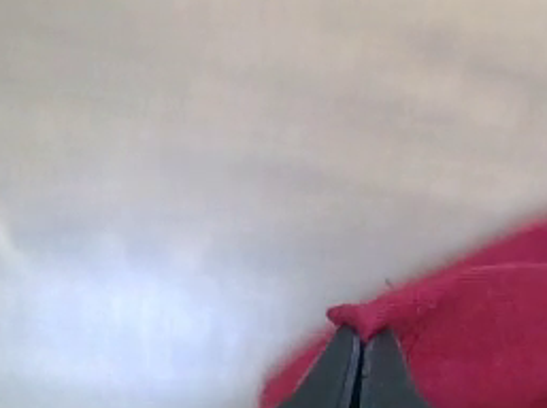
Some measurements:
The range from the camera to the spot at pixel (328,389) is 11.1 cm.
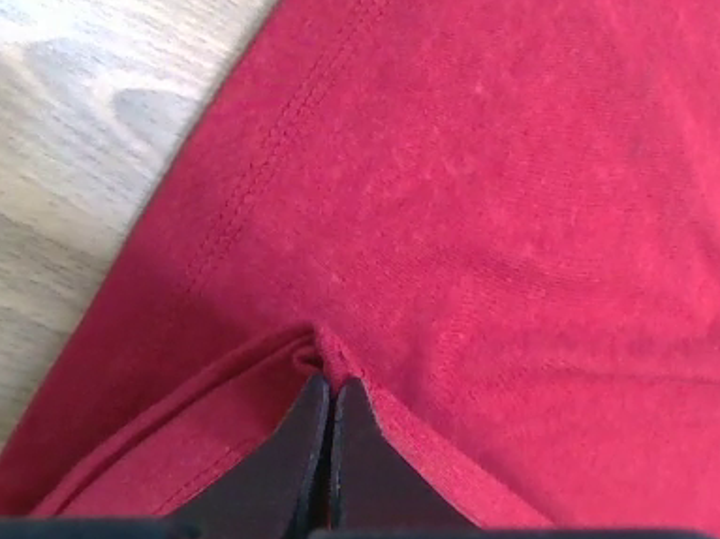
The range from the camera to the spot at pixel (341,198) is 21.1 cm.
